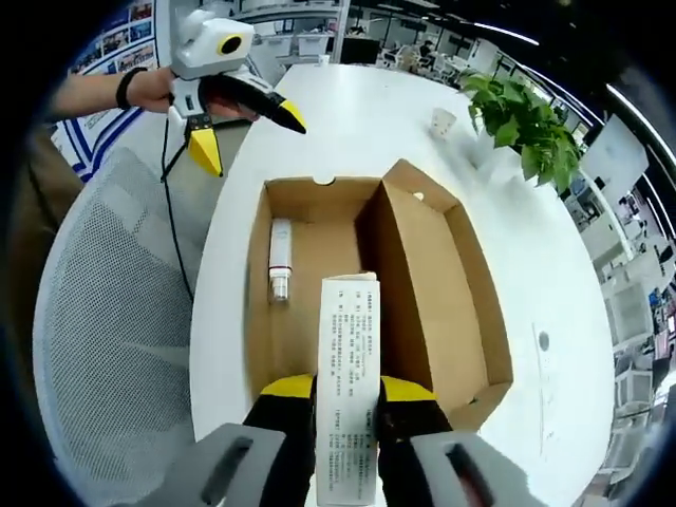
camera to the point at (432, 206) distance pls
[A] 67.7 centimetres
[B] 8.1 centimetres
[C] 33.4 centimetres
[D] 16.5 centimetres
C
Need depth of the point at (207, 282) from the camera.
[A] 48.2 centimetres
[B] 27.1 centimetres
B
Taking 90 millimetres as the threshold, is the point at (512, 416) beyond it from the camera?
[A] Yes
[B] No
A
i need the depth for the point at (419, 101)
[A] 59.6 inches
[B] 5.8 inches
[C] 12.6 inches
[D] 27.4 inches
D
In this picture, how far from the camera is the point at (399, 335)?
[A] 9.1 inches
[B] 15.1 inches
A
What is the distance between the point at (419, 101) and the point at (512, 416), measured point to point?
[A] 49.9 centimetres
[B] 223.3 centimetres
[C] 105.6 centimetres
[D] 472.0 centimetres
C
